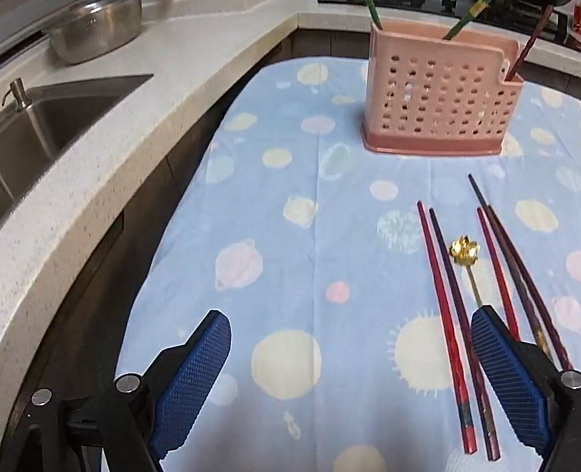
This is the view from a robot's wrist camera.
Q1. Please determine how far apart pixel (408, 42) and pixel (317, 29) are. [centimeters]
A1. It's about 50.1 cm.

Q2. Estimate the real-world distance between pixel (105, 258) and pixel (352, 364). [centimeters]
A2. I'd say 25.0 cm.

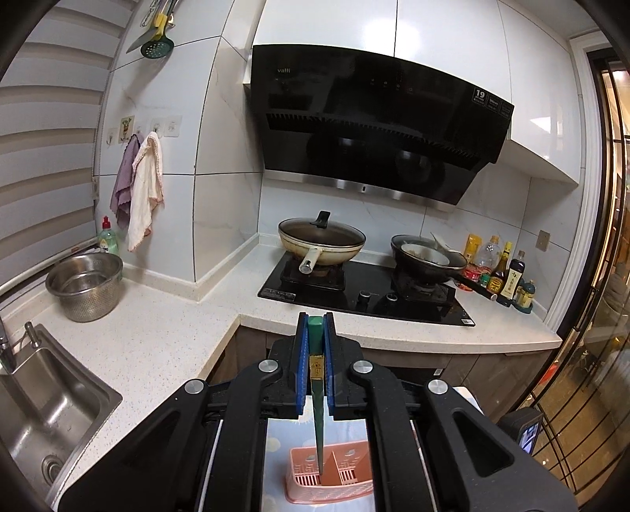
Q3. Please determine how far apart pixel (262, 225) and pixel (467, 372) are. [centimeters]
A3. It's about 110.2 cm.

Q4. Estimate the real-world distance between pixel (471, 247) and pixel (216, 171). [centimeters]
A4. I'd say 117.5 cm.

